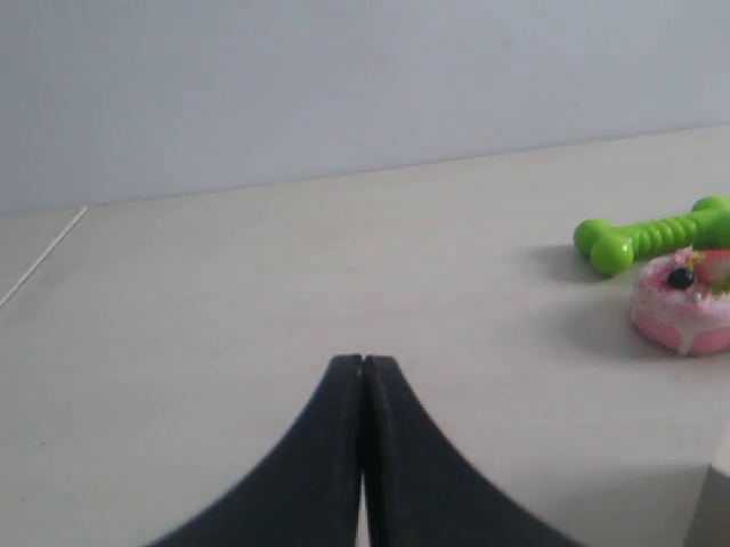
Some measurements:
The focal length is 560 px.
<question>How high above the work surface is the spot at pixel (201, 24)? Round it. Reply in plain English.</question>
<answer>Its height is 7 inches.</answer>
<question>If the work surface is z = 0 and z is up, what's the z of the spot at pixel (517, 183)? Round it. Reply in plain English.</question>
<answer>It's 0 inches up.</answer>
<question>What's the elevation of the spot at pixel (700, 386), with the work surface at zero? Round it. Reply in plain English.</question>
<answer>It's 0 inches up.</answer>
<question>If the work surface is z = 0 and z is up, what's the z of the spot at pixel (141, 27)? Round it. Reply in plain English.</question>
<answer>It's 8 inches up.</answer>
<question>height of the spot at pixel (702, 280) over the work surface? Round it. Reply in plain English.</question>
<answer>Its height is 2 inches.</answer>
